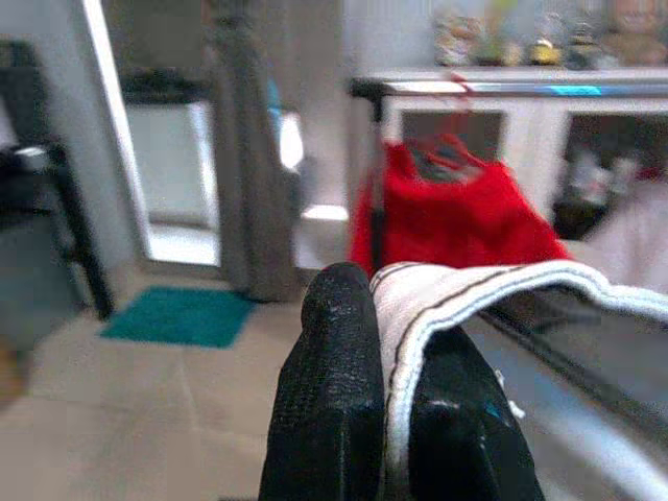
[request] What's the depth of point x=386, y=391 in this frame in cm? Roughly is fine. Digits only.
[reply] 6
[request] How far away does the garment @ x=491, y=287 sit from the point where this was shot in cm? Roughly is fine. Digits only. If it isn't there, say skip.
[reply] 7
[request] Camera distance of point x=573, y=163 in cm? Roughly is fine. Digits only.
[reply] 94
